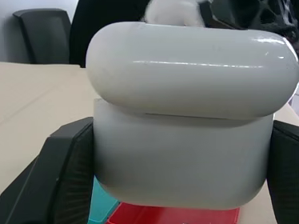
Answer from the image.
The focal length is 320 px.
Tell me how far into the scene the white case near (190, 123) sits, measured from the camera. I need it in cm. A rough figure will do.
8 centimetres
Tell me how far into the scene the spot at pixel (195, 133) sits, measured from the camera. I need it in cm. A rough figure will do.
8 centimetres
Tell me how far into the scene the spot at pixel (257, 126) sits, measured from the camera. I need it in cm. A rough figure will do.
8 centimetres
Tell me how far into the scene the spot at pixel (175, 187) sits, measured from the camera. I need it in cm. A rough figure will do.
9 centimetres
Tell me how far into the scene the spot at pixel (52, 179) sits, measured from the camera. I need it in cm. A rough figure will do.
7 centimetres
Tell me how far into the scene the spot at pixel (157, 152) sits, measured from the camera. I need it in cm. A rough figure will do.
9 centimetres
